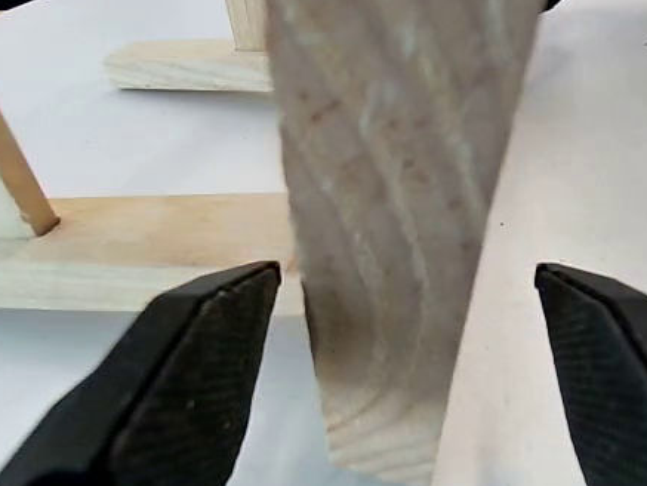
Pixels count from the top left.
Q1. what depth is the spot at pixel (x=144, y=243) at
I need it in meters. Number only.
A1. 0.152

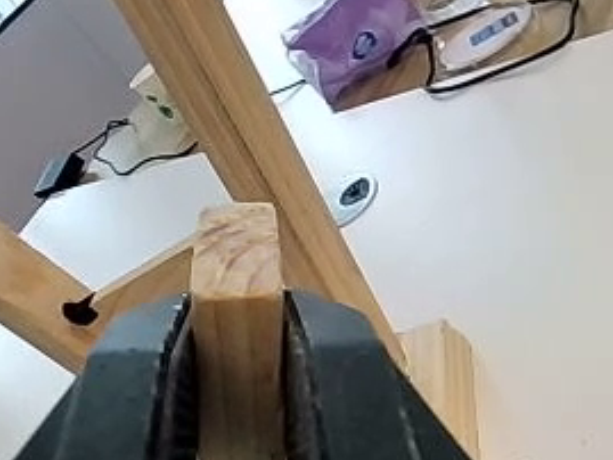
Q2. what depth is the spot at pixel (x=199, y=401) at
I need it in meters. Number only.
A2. 0.093

